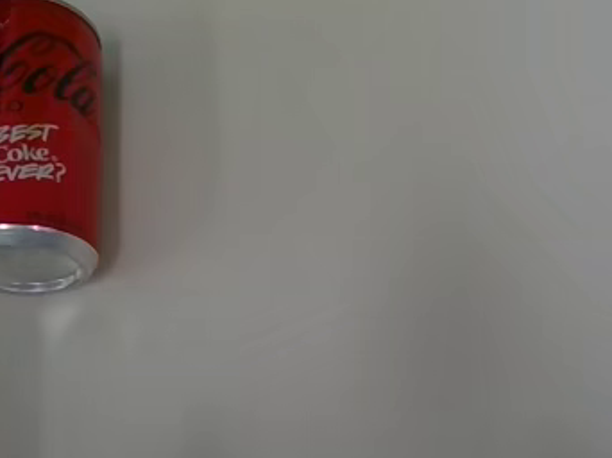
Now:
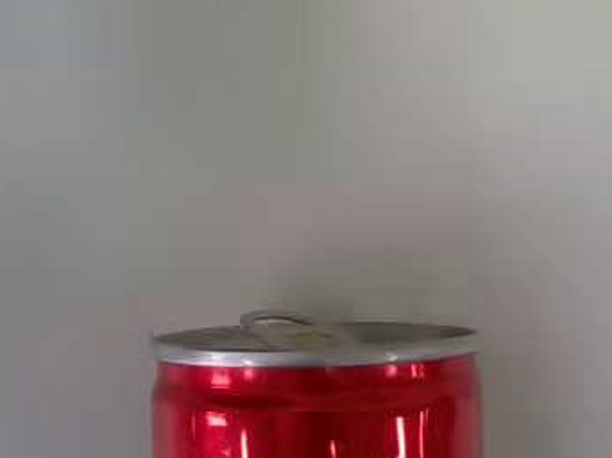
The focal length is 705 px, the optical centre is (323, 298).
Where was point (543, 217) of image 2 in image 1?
[202, 6]
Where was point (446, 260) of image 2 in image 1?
[158, 29]
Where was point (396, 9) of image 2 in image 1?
out of view
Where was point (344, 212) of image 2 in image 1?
[117, 19]
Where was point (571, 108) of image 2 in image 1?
out of view
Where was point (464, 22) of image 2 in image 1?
out of view
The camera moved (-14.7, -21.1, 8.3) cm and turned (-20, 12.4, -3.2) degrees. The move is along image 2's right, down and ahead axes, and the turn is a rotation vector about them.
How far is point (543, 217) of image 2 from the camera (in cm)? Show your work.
Same point in image 1: (202, 6)
Lens distortion: small
Without the rotation = (202, 6) rotated by (20, -12.4, 3.2) degrees = (9, -403)
Parallax in y = -403 - 217 = -620 px
Pixels from centre = -403 - 298 = -701 px
Depth = (focal length · move down - pixels from centre · move ahead) / parallax = (705 · (-21.1) - (-701) · 8.3) / (-620) = (-14875.5 - (-5818.3)) / (-620) = -9057.2 / (-620) = 14.6 cm
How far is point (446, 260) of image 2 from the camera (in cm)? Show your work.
Same point in image 1: (158, 29)
Lens distortion: small
Without the rotation = (158, 29) rotated by (20, -12.4, 3.2) degrees = (-53, -377)
Parallax in y = -377 - 260 = -637 px
Pixels from centre = -377 - 298 = -675 px
Depth = (focal length · move down - pixels from centre · move ahead) / parallax = (705 · (-21.1) - (-675) · 8.3) / (-637) = (-14875.5 - (-5602.5)) / (-637) = -9273 / (-637) = 14.6 cm
